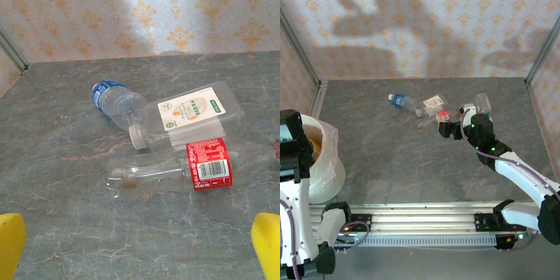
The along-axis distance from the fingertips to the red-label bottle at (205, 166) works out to 15.4 centimeters.
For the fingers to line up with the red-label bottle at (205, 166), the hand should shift 7.8 centimeters right.
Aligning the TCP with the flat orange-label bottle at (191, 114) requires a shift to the right.
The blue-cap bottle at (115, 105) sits 28.8 centimeters from the gripper's fingertips.
